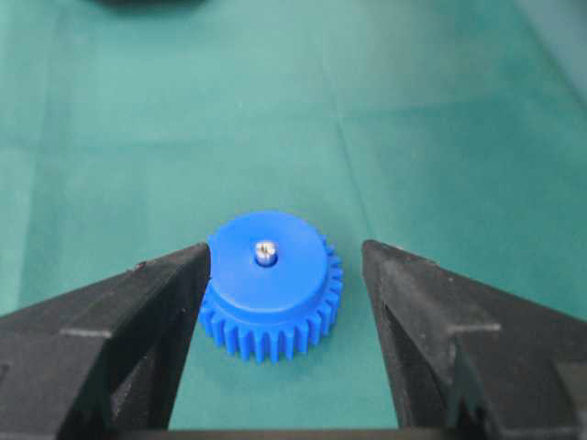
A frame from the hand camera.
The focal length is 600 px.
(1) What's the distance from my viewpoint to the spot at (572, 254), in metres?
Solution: 0.368 metres
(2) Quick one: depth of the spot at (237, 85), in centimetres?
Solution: 47.1 centimetres
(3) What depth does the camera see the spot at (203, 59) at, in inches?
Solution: 19.5 inches
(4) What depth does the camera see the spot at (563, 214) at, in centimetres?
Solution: 38.9 centimetres
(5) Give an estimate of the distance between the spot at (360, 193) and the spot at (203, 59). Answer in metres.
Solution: 0.194 metres
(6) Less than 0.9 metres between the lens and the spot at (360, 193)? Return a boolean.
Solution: True
